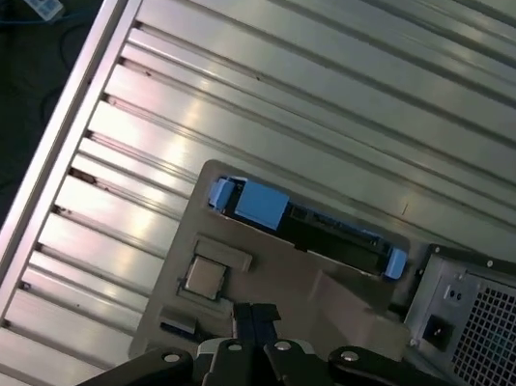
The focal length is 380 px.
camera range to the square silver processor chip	14 inches.
